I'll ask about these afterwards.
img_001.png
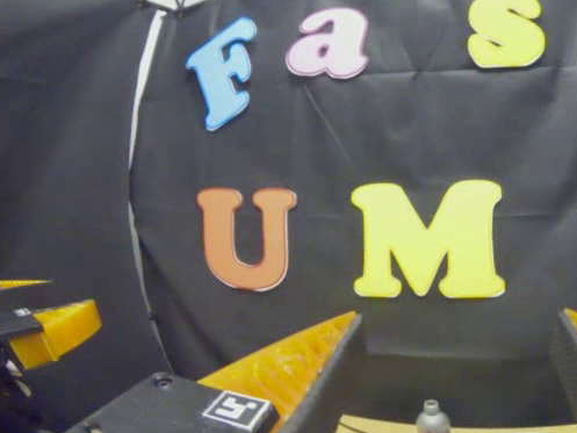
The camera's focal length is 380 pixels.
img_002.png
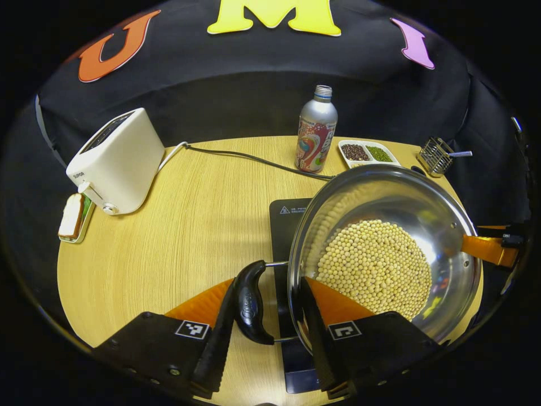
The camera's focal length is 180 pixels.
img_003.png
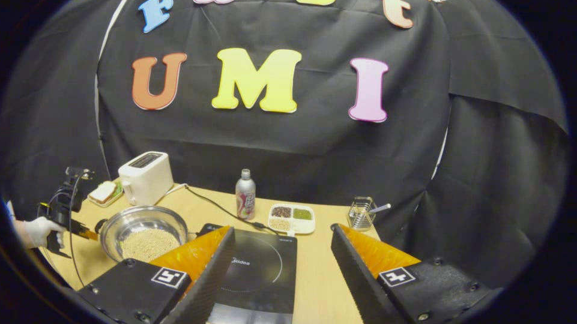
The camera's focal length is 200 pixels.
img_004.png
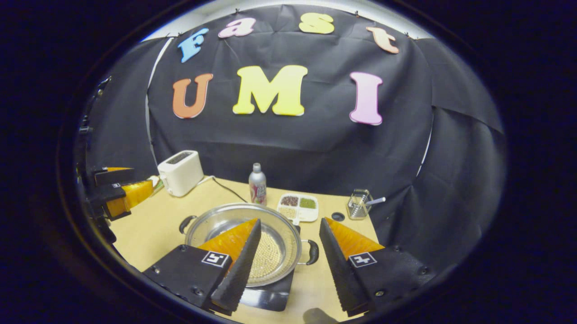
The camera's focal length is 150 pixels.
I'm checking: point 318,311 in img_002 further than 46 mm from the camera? Yes.
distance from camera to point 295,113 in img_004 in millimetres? Approximately 628 mm.
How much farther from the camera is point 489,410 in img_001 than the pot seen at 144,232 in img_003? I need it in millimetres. 302 mm.
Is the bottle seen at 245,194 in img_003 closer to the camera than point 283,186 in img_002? No.
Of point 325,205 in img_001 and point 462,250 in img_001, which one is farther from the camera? Point 325,205 in img_001.
